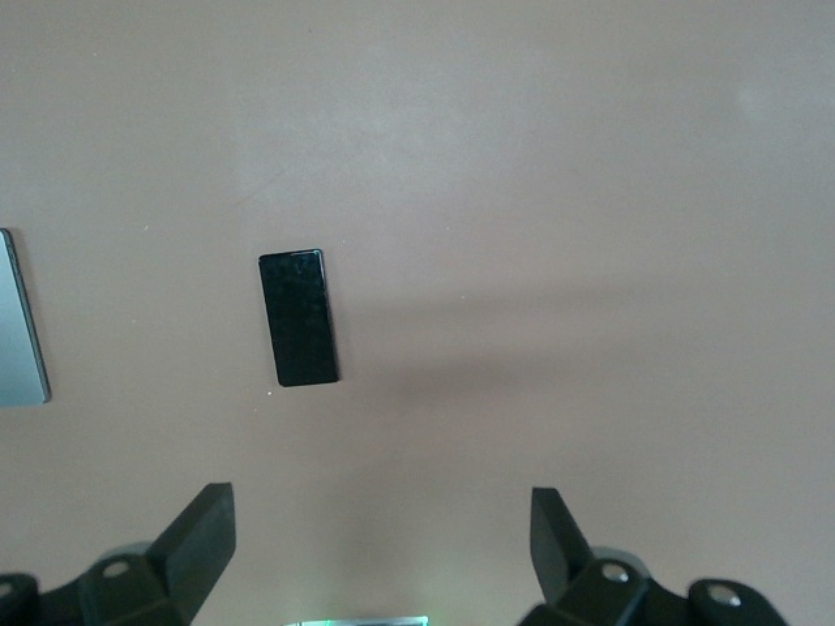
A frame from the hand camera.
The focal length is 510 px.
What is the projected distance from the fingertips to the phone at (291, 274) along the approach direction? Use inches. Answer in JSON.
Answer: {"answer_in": 16.5}
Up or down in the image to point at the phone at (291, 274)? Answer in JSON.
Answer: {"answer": "up"}
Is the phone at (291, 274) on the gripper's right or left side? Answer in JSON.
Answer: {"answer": "left"}
